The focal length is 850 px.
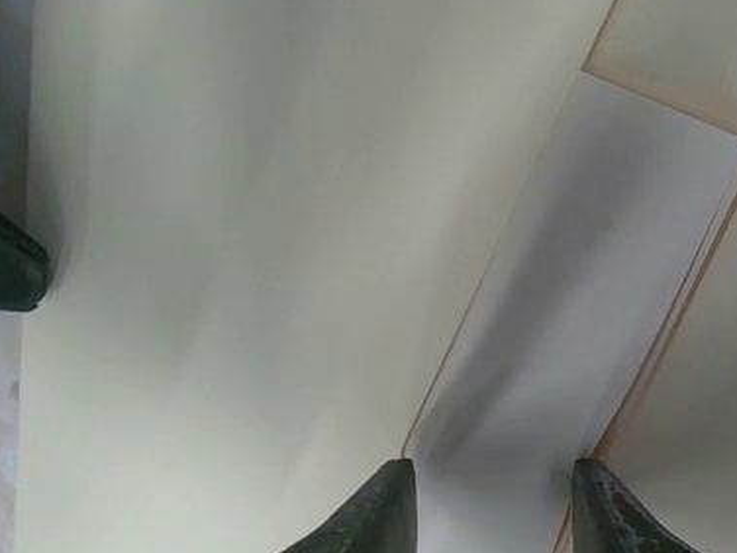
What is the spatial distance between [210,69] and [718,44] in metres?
0.080

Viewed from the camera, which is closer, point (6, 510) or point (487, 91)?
point (487, 91)

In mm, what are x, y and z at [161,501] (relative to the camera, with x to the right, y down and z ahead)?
(-43, 48, 185)

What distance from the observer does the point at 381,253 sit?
0.477 ft

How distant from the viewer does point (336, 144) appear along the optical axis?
0.466 ft

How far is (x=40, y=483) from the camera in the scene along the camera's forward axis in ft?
0.642

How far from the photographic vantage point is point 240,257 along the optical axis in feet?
0.513

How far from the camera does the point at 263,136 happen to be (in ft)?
0.481

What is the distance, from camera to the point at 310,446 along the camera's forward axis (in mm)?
165

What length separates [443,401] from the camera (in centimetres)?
15.0

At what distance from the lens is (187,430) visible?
175mm

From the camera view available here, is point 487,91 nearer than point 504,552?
Yes

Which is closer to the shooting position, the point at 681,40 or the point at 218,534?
the point at 681,40

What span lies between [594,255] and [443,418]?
0.041 meters

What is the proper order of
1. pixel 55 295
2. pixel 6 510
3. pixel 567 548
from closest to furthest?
pixel 567 548 → pixel 55 295 → pixel 6 510

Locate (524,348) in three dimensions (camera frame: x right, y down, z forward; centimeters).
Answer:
(2.6, 1.2, 14.0)

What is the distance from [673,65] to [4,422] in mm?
155

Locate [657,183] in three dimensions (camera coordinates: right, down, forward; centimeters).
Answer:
(4.3, -1.4, 12.4)

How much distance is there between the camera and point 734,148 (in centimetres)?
11.8

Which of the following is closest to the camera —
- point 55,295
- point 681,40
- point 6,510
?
point 681,40

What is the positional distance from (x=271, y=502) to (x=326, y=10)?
9.5 centimetres

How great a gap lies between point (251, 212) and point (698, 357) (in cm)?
7.9
